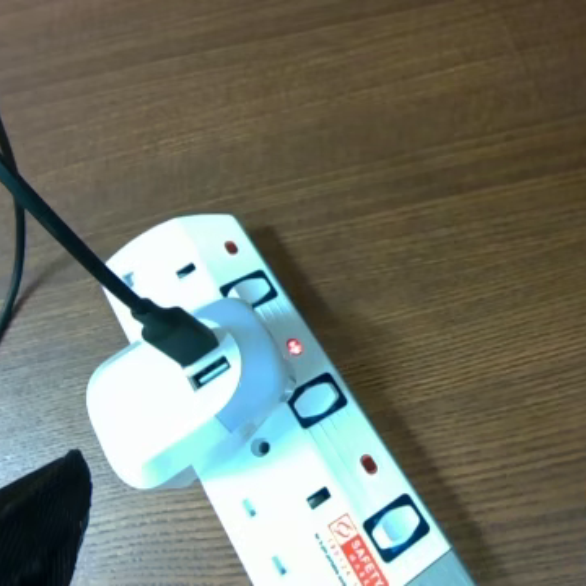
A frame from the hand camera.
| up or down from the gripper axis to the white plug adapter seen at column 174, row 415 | down |
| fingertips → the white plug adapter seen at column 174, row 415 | 0.10 m |
